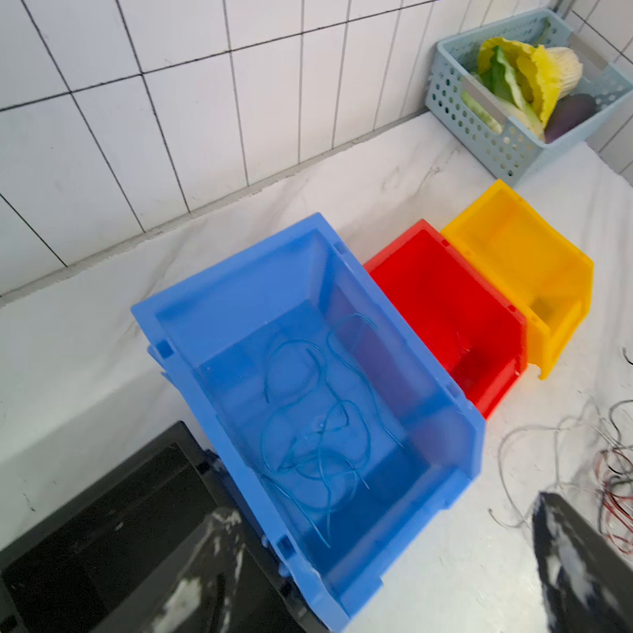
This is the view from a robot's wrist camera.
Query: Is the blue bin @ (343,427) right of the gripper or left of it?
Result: left
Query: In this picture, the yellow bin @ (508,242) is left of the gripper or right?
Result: right
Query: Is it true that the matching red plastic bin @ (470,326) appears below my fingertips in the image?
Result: no
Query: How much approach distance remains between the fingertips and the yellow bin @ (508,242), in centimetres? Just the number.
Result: 35.7
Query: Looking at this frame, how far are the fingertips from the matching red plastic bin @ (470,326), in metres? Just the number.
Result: 0.305
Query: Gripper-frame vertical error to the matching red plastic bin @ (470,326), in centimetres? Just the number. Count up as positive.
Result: -8.9
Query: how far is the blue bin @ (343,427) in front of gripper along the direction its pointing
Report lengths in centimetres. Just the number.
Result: 19.3
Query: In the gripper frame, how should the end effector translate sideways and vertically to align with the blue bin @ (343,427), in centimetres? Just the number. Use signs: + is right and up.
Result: (-2.1, -14.9)
